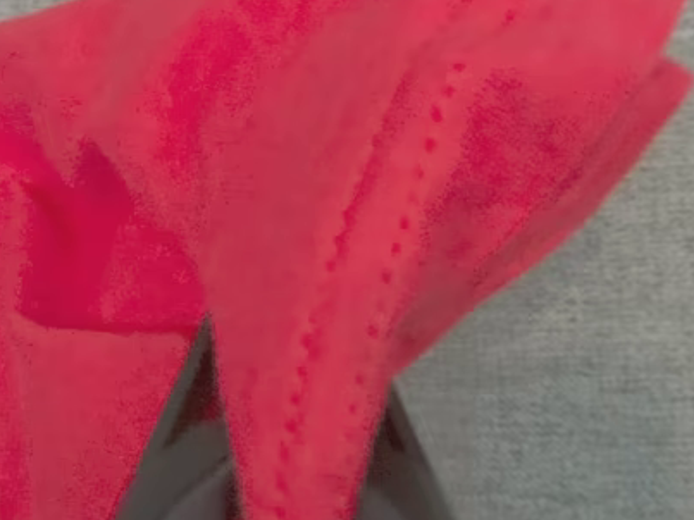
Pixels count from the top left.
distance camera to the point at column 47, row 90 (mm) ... 150
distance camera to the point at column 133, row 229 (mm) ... 150
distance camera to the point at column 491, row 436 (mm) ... 144
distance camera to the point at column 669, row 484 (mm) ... 141
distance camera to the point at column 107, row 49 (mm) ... 148
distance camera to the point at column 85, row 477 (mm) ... 144
